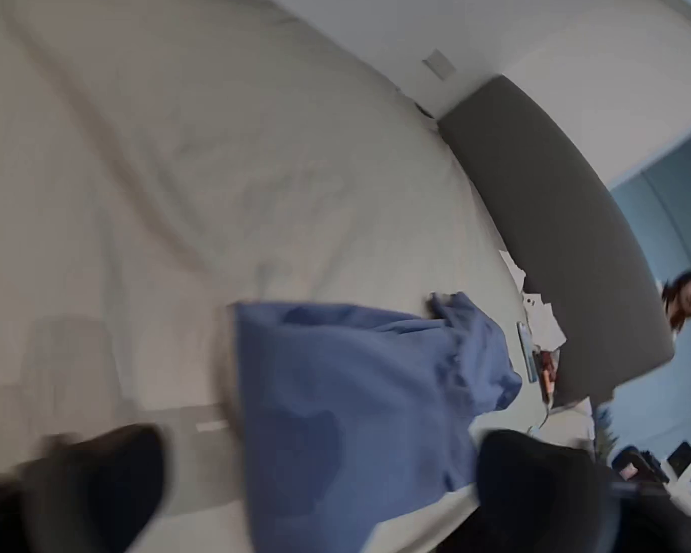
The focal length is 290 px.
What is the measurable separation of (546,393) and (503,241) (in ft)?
2.039

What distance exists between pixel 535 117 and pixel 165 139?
143.2 cm

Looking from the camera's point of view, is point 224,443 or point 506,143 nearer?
point 224,443

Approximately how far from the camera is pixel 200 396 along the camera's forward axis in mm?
129

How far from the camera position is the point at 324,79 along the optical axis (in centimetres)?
51.4

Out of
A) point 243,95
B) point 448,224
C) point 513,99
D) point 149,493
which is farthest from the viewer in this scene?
point 513,99

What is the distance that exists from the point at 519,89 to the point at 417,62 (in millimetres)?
520

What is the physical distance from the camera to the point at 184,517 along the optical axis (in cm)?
9.1

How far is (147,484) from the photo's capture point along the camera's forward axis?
0.184 ft

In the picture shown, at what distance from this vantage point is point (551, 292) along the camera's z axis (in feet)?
2.884

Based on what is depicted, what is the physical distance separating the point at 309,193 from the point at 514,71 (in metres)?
1.649

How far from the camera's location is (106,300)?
114 millimetres

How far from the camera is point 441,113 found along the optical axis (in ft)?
4.624

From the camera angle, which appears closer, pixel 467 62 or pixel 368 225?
pixel 368 225

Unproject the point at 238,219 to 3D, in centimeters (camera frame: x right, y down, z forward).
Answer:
(-8.0, -4.4, 20.1)

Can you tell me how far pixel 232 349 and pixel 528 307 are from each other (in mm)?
1020

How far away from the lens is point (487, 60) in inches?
43.66

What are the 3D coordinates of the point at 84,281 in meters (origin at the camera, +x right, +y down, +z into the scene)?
(-0.136, 0.000, 0.108)

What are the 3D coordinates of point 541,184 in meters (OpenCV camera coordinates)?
(0.802, -0.380, 0.961)

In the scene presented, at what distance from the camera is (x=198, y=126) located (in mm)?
215

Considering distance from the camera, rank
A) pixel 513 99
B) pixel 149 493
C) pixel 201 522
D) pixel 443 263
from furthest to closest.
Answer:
pixel 513 99
pixel 443 263
pixel 201 522
pixel 149 493

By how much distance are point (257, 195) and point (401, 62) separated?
136.1 centimetres
